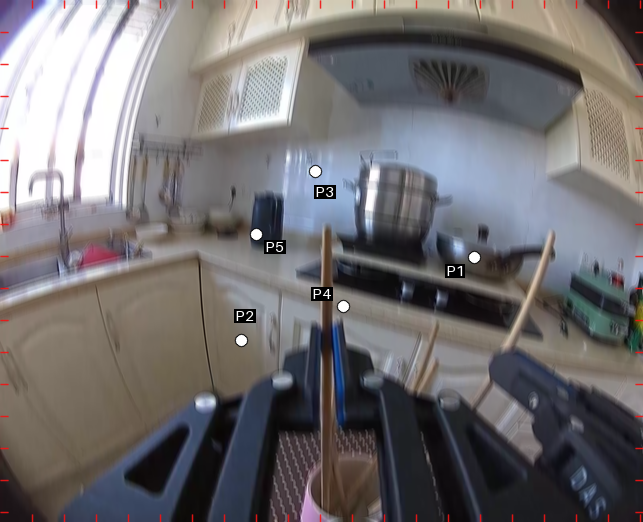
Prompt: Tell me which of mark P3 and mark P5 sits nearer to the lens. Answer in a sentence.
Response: I'd say mark P5.

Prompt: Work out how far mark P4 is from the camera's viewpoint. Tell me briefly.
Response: Somewhere near 631 mm.

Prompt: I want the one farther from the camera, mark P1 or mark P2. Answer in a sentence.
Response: It's mark P2.

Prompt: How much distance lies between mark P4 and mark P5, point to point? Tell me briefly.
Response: Estimated: 601 mm.

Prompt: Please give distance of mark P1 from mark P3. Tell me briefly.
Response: Just about 924 mm.

